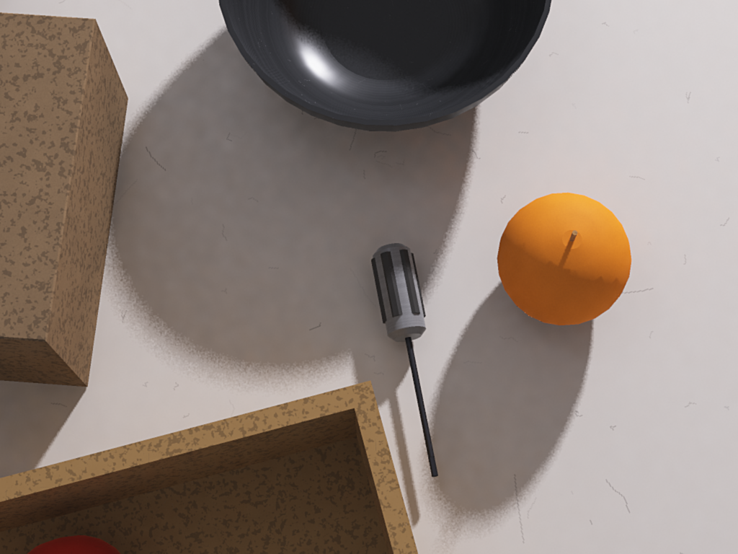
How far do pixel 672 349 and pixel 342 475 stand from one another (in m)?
0.185

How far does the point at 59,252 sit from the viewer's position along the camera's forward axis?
0.642 meters

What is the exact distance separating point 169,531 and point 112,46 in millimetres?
275

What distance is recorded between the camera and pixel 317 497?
0.699 metres

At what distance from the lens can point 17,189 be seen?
0.651m

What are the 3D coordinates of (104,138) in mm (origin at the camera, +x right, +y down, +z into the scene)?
(-138, -72, 715)

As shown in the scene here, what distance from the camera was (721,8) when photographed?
78.2 cm

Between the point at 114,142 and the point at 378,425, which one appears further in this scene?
the point at 114,142

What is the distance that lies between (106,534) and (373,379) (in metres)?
0.157

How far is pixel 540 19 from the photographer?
0.712 m

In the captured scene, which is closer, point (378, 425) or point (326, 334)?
point (378, 425)

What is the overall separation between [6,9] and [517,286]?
33.6 centimetres

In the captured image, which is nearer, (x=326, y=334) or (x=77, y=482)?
(x=77, y=482)

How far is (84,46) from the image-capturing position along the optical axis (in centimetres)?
67.3

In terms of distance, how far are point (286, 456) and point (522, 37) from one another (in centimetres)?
25.4

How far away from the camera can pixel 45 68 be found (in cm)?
67.0

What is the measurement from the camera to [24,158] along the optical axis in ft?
2.152

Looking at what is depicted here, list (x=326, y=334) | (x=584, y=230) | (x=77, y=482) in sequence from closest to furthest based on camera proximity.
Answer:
(x=77, y=482), (x=584, y=230), (x=326, y=334)

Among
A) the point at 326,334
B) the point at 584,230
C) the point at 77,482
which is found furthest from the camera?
the point at 326,334

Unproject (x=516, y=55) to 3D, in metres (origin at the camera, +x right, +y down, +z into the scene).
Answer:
(0.078, -0.117, 0.727)

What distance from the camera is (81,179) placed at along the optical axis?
2.207ft

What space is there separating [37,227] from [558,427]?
28.0 centimetres

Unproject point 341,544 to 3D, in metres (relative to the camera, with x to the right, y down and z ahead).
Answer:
(-0.014, 0.134, 0.692)
